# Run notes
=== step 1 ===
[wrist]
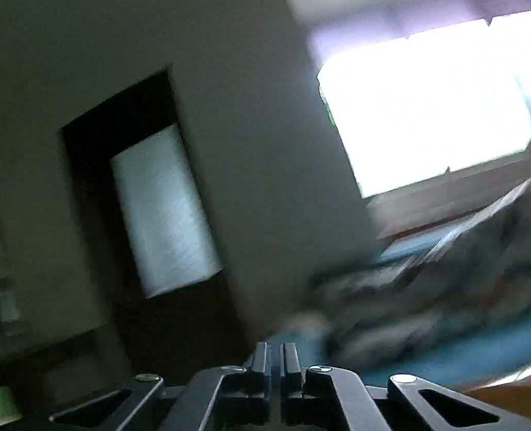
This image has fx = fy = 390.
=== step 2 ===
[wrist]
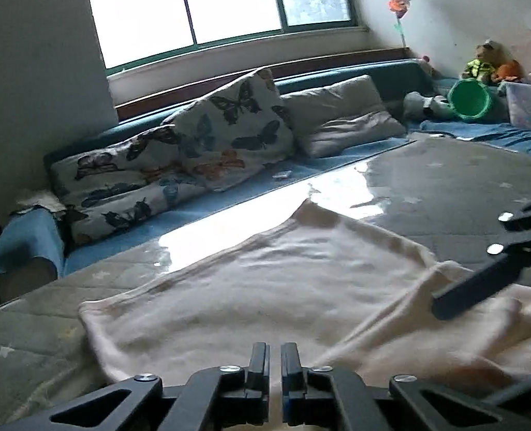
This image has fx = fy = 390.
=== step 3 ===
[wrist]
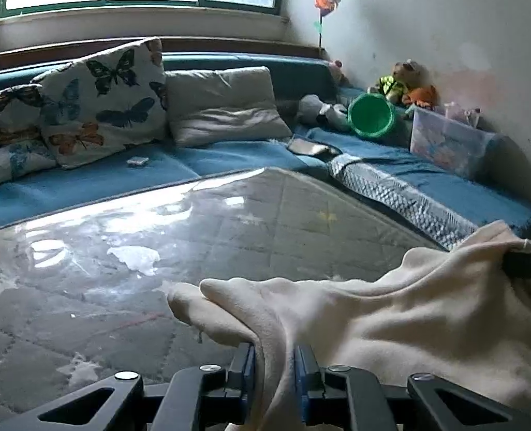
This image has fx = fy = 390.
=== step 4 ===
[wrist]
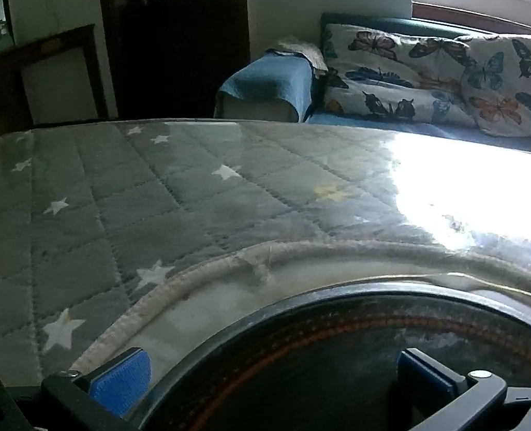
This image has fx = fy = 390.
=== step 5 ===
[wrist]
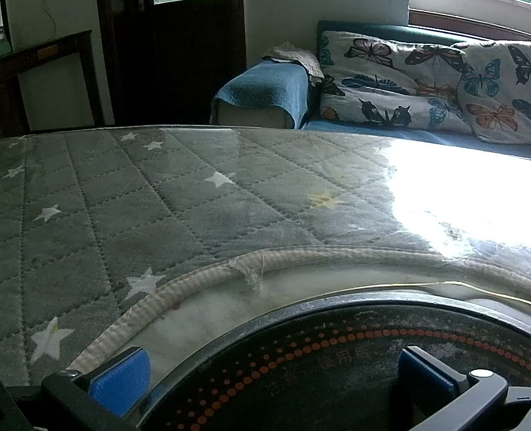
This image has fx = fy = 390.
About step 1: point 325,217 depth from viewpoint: 1.89 meters
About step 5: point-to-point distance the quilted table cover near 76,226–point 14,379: 0.13 meters
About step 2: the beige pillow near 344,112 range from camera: 1.96 meters
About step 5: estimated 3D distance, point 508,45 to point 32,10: 2.52 meters
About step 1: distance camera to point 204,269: 2.43 meters
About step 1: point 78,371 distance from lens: 2.22 meters
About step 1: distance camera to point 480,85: 2.33 meters
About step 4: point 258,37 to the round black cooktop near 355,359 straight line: 1.80 meters
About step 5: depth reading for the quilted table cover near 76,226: 0.24 meters
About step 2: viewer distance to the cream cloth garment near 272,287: 0.33 meters
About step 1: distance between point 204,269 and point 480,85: 2.30 meters
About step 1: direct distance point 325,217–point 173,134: 1.18 meters
